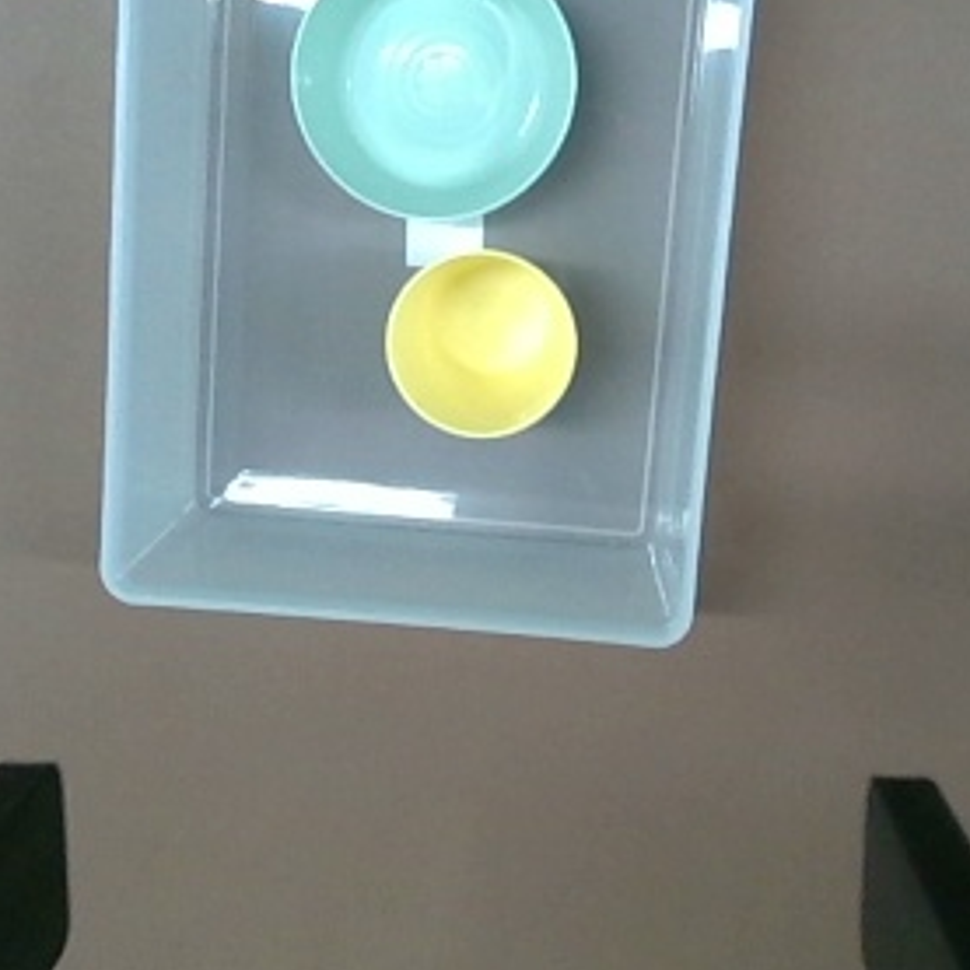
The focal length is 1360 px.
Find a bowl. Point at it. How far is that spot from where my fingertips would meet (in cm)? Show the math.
Where the fingertips would meet: at (468, 853), depth ≈ 16.4 cm
Bowl: at (432, 75), depth ≈ 61.7 cm
Ahead = object depth - fingertip depth = 61.7 - 16.4 = 45.3 cm
Right of the fingertips ≈ -4.5 cm
Down from the fingertips ≈ -18.3 cm
Distance = √(ahead² + right² + down²) = √(45.3² + (-4.5)² + (-18.3)²) = 49.1 cm
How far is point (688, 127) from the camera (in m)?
0.62
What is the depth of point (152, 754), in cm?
67.2
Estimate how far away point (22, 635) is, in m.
0.66
